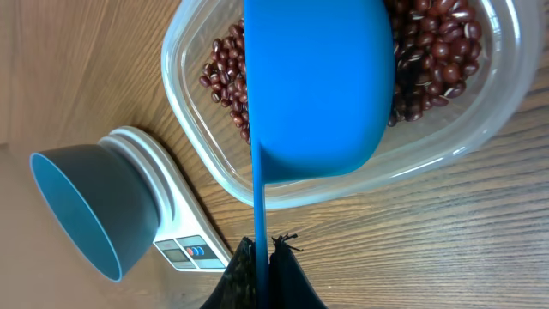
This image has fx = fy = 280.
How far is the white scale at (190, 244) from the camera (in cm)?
36.0
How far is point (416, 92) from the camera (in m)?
0.121
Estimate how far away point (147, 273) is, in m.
0.574
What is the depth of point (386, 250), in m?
0.211
